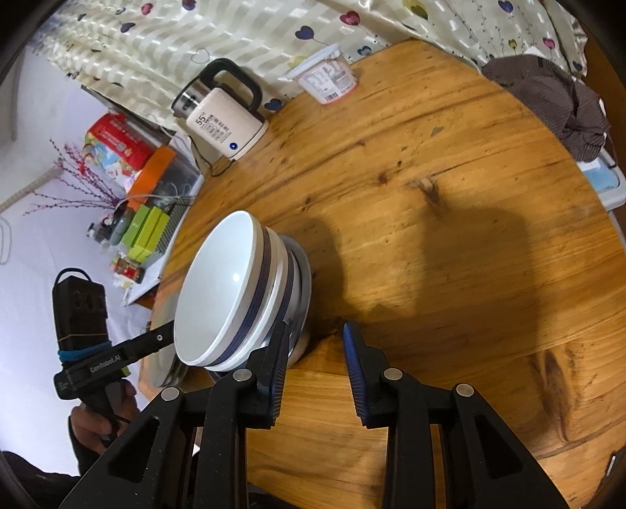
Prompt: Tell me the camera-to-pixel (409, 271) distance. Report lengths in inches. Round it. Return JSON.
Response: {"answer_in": 6}

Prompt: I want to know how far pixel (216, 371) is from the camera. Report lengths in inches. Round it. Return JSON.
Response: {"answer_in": 5}

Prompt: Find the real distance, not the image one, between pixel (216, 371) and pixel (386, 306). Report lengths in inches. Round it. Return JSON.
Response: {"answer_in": 5}

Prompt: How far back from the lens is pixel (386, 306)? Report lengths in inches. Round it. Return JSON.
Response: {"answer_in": 6}

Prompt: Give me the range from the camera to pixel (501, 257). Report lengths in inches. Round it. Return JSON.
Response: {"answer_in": 4}

